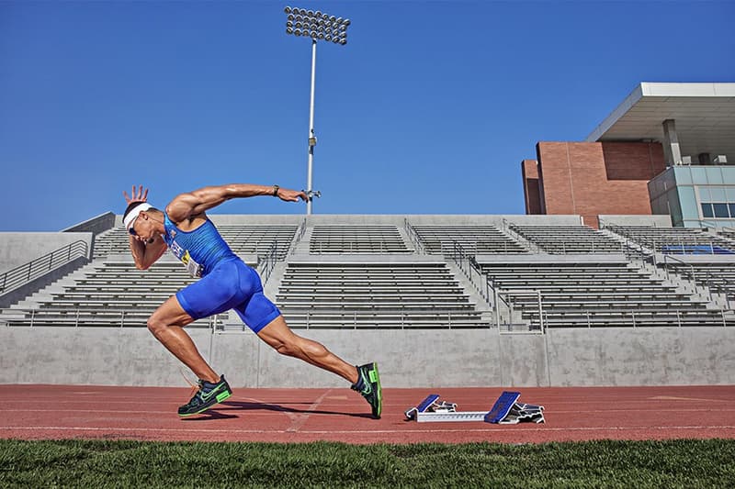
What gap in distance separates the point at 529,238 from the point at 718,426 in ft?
62.6

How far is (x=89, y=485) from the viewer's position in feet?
6.96

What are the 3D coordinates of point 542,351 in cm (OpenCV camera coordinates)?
(423, 260, 1111)

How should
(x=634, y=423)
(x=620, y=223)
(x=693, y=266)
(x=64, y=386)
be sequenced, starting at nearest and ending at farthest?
(x=634, y=423) → (x=64, y=386) → (x=693, y=266) → (x=620, y=223)

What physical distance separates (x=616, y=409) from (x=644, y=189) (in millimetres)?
30607

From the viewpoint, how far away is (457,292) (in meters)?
14.4

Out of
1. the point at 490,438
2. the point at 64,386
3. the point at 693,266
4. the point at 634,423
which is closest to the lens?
the point at 490,438

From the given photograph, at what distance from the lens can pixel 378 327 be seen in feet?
40.7

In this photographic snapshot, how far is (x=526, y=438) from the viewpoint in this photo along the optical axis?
3580mm

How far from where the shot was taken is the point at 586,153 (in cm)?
3209

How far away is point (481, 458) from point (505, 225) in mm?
24772

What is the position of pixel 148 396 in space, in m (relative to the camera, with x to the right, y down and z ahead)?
(-3.86, 2.68, 8.09)

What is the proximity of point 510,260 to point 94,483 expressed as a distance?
17074mm

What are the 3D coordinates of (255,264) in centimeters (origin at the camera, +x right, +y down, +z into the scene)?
(-418, 76, 1719)

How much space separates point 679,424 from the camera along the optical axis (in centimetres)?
438

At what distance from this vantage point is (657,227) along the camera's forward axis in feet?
91.2

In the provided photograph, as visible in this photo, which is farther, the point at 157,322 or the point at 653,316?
the point at 653,316

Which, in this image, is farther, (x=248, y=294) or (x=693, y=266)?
(x=693, y=266)

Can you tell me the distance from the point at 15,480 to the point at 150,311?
1146cm

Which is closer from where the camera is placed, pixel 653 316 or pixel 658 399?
pixel 658 399

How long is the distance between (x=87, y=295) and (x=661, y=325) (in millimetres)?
16817

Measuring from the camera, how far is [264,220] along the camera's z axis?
2703cm

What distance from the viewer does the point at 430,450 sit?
296cm
